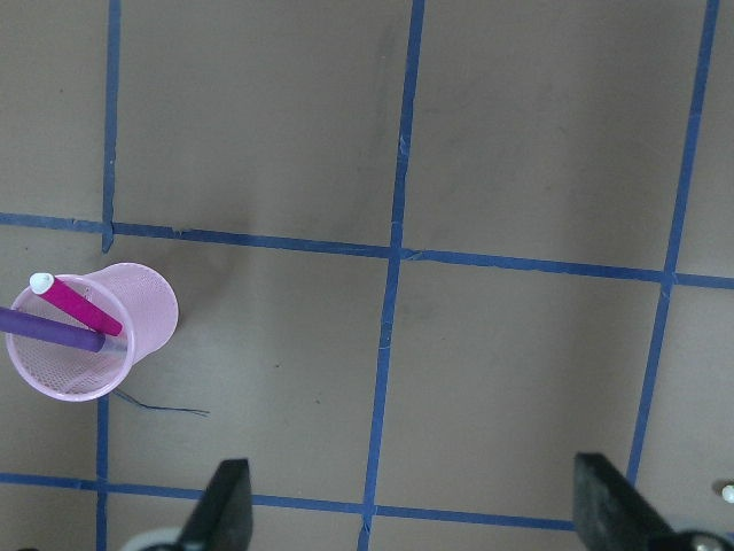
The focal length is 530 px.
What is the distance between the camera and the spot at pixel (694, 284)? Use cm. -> 46
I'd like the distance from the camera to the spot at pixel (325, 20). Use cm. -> 43
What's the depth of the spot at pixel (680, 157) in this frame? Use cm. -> 45
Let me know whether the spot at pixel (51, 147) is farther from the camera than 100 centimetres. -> Nope
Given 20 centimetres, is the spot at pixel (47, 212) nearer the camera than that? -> Nope
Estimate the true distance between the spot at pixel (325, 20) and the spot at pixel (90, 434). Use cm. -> 42
